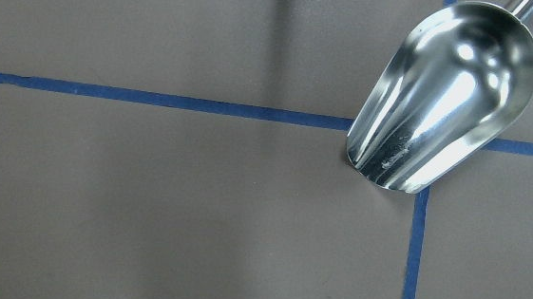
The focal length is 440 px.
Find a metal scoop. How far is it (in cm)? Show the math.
Location: (460, 79)
Endpoints: (430, 16), (509, 124)
Size in pixels = sqrt((509 - 430)^2 + (124 - 16)^2) = 134 px
True size ≈ 9.6 cm
Depth = focal length * true size / size in pixels = 440 * 9.6 / 134 = 31.5 cm
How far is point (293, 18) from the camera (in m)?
0.353
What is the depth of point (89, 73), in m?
0.358
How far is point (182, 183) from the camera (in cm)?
35.5
